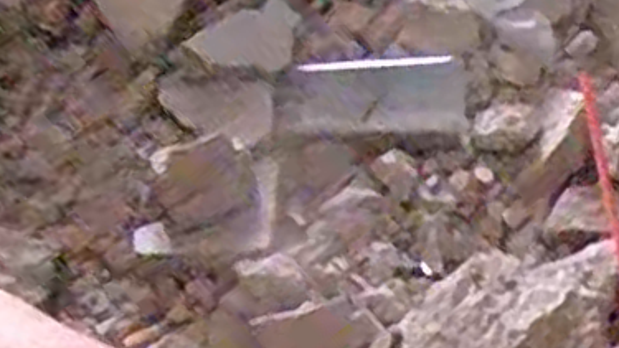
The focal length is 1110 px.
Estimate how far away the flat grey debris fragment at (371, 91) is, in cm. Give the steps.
Opposite edges: (275, 97), (467, 95)
Physical size ≈ 16.1 cm
Size in pixels = √((467 − 275)² + (97 − 95)²) = 192 px
Depth = focal length × physical size / size in pixels = 1110 × 16.1 / 192 = 93.1 cm
